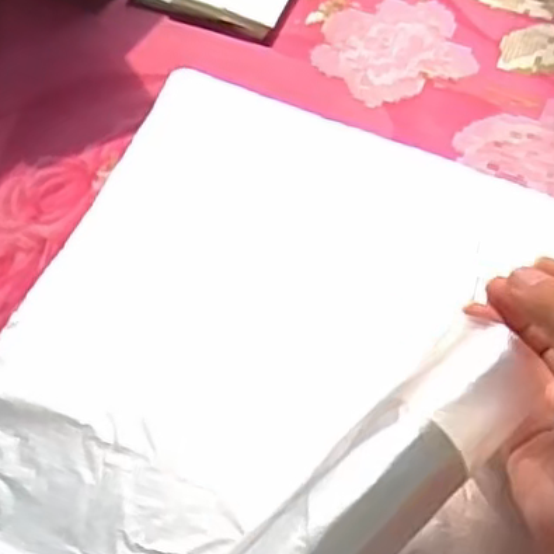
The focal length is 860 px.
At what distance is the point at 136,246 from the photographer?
0.40 metres

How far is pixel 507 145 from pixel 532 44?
0.07m

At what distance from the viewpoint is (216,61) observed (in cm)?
46.3

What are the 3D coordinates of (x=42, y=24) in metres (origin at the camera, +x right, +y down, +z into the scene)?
(-0.128, -0.138, 0.470)

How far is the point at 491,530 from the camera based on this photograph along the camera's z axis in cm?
33.5

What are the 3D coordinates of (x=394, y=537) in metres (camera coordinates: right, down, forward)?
(0.039, 0.087, 0.284)

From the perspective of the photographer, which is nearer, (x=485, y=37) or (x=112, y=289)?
(x=112, y=289)

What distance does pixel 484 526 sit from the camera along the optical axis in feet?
1.10

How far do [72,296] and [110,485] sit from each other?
92mm

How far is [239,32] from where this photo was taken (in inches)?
18.54

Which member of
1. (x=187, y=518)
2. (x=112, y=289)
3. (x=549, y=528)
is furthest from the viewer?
(x=112, y=289)

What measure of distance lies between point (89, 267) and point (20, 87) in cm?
11.5

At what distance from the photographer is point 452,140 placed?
1.438ft

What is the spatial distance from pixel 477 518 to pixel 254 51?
0.27 m

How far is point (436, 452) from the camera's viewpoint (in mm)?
285

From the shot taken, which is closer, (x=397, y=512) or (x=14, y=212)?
(x=397, y=512)

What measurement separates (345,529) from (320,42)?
0.29 m

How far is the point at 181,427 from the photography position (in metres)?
0.36

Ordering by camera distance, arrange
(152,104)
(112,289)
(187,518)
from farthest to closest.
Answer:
(152,104) > (112,289) > (187,518)

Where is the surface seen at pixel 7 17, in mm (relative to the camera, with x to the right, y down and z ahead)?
(-148, -142, 472)

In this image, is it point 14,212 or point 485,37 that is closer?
point 14,212

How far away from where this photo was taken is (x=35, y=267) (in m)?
0.40
